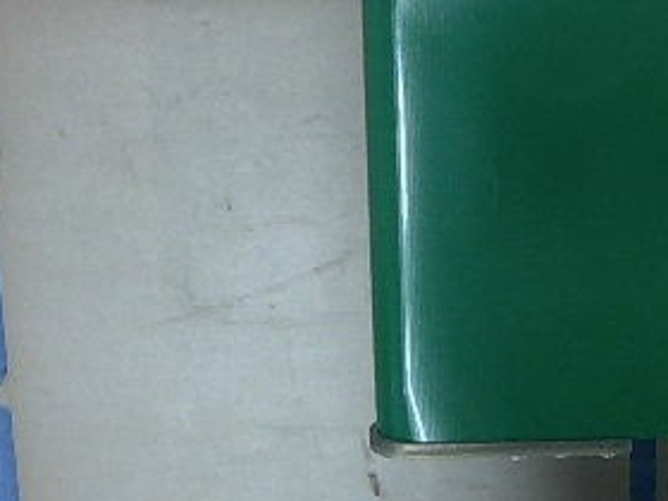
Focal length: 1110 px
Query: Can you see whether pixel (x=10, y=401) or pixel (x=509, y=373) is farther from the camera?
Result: pixel (x=10, y=401)
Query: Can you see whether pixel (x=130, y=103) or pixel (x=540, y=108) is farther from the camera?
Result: pixel (x=130, y=103)
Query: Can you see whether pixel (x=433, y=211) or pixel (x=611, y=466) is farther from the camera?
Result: pixel (x=611, y=466)
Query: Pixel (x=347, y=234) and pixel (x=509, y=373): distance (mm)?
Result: 96
